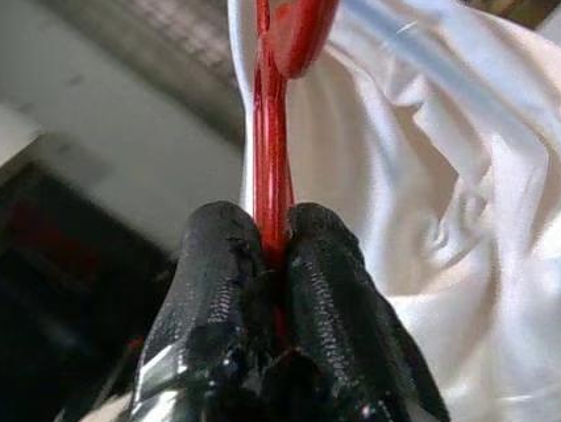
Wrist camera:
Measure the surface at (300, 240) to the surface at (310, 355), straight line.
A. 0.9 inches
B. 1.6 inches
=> A.
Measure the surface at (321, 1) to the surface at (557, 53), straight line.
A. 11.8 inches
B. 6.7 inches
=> B.
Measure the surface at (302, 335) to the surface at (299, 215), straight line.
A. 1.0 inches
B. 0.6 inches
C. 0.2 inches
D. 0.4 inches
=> A.
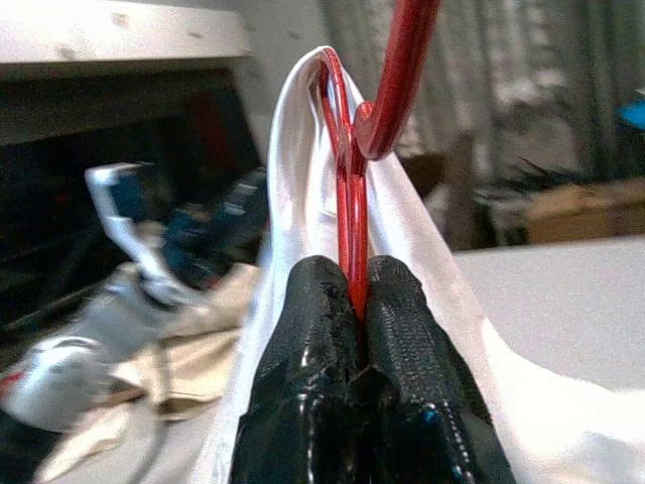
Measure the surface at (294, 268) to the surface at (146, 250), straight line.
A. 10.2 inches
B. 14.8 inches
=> A.
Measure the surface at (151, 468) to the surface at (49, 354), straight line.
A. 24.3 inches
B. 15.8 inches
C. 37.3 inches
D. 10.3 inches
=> D.
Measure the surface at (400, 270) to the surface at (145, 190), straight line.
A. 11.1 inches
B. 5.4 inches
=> A.
